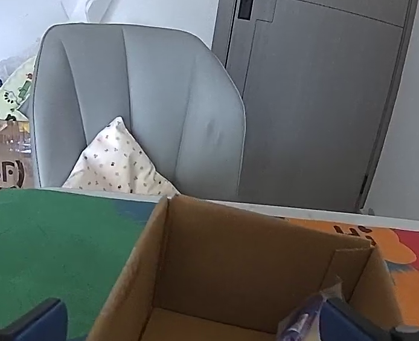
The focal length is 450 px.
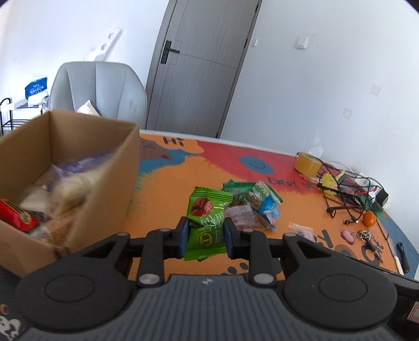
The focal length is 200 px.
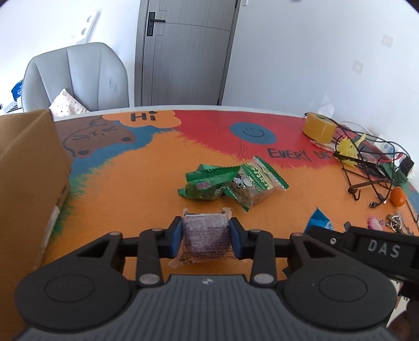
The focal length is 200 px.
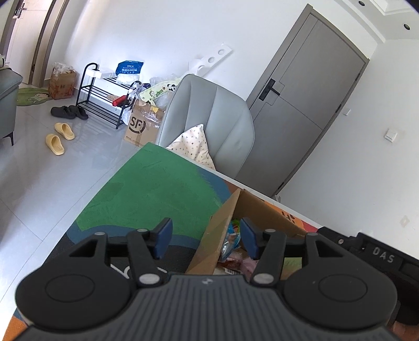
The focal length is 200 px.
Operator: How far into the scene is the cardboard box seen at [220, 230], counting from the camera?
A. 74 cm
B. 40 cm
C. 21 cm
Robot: C. 21 cm
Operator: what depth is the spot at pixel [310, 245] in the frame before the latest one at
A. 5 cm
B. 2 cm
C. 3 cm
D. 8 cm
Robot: D. 8 cm
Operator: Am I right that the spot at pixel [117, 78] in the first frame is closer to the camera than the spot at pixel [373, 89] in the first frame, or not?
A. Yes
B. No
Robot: A. Yes
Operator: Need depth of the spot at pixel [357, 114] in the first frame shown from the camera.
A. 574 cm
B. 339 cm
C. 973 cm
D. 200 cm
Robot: D. 200 cm
